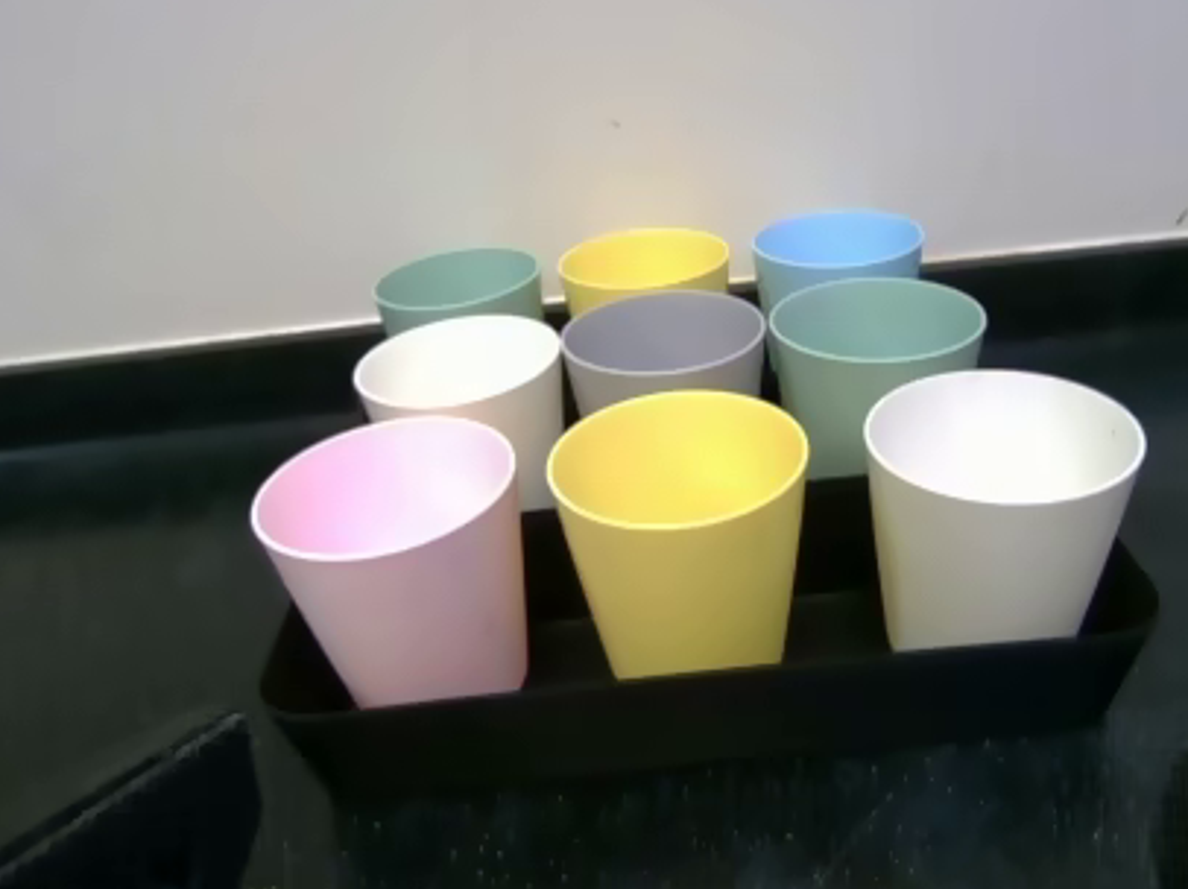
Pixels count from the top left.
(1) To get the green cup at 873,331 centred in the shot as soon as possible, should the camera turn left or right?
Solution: right
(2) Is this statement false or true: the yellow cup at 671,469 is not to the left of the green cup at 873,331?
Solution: false
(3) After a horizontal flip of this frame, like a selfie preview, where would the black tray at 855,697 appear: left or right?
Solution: left
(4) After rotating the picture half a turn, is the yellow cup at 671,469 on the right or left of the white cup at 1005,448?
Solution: right
